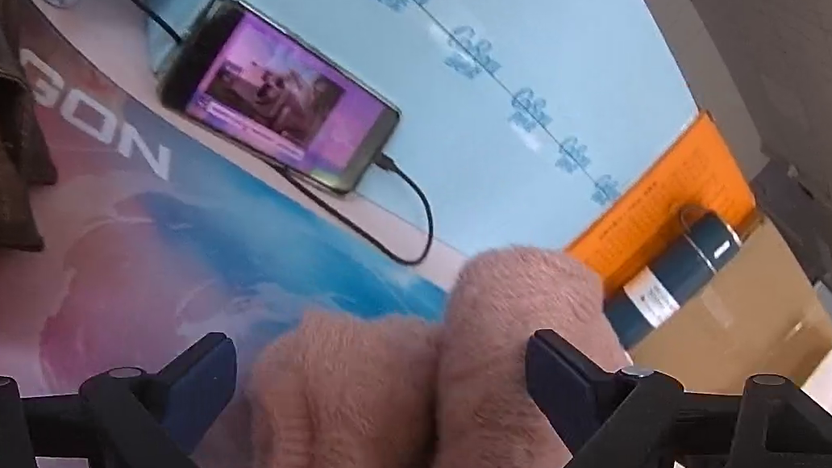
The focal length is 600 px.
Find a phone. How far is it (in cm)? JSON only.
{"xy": [285, 97], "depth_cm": 36.4}
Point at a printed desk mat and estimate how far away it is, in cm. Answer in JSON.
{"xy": [301, 254], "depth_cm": 31.5}
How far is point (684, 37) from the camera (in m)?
4.577
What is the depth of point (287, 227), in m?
0.329
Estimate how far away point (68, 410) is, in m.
0.087
